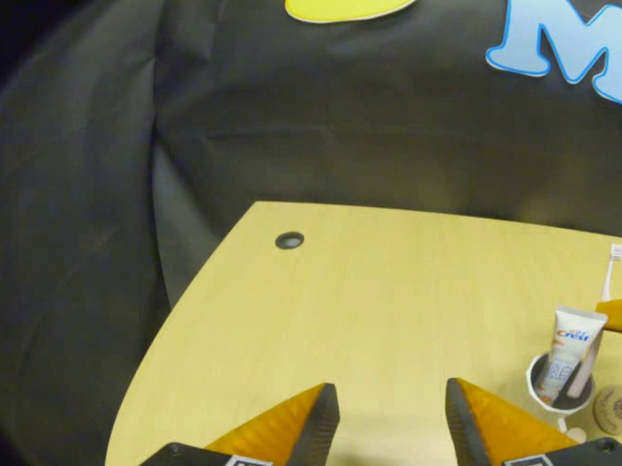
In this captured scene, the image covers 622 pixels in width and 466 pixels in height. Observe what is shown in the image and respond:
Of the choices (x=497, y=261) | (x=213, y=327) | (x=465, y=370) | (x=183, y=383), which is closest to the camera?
(x=465, y=370)

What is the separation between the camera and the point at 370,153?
0.619 metres

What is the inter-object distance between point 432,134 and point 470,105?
108 mm

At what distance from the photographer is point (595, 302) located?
1.081ft

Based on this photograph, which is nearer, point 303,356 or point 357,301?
point 303,356

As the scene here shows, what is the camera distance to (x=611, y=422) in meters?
0.147

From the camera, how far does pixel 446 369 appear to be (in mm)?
303

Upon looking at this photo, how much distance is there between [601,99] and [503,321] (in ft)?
1.893

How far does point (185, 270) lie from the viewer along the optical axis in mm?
980

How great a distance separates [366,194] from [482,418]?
0.629 metres

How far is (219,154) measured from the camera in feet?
2.423

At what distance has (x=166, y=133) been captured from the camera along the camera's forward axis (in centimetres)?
75.6

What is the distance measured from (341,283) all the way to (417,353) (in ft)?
0.591

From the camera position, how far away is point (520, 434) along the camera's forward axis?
0.205 ft

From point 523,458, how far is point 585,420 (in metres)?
0.353

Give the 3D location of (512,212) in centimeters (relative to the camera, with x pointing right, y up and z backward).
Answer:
(45.2, 6.5, -56.5)

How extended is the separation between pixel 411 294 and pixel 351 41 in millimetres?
565

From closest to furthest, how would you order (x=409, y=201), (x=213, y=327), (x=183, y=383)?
1. (x=183, y=383)
2. (x=213, y=327)
3. (x=409, y=201)

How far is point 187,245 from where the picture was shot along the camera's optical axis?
926mm

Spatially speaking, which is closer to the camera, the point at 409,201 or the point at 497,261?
the point at 497,261

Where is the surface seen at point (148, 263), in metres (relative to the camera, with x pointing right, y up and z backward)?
(-0.559, -0.094, -0.896)

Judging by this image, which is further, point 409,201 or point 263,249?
point 409,201

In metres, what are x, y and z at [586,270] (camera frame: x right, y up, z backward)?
(0.542, -0.074, -0.400)
